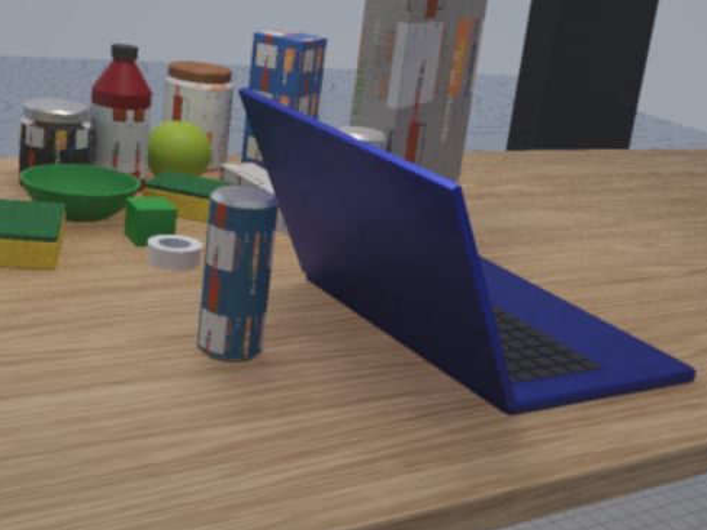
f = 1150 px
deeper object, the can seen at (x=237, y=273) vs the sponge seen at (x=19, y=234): the sponge
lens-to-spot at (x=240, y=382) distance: 35.0 in
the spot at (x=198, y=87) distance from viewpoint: 56.8 in
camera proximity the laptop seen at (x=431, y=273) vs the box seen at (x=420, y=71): the laptop
